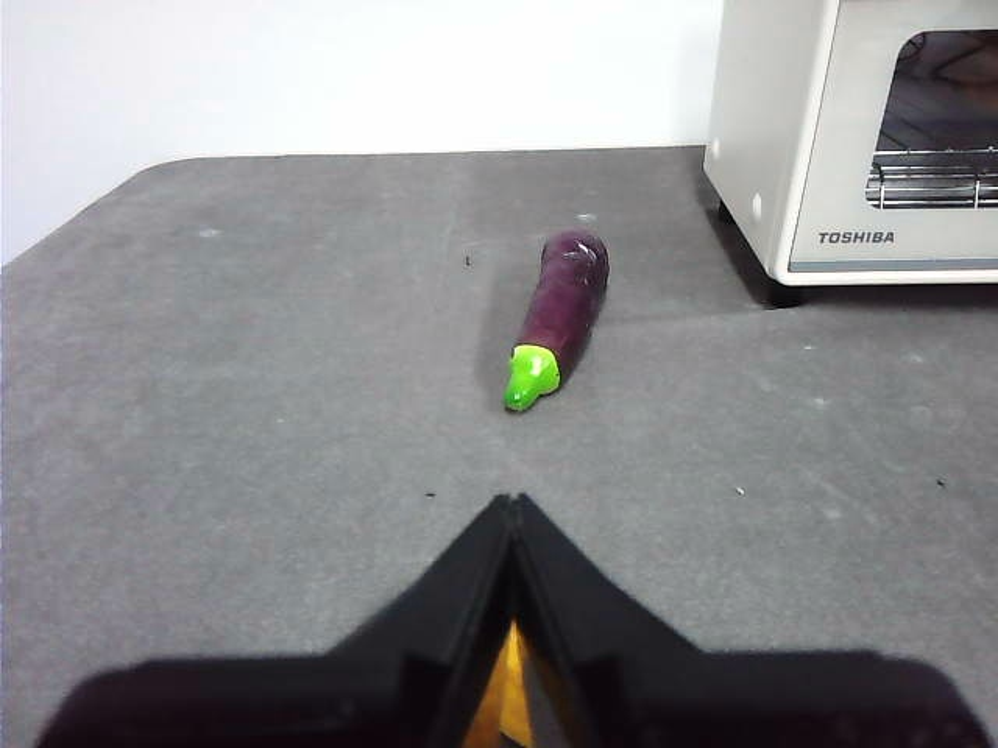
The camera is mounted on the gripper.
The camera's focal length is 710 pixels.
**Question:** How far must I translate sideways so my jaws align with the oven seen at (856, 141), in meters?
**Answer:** Right: 0.176 meters

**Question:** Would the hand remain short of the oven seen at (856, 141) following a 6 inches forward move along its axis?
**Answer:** Yes

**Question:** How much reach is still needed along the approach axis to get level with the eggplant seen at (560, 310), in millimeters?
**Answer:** 268 millimeters

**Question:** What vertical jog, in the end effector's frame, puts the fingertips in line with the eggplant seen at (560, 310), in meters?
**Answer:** Down: 0.031 meters

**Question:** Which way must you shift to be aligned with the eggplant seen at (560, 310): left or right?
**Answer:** Right

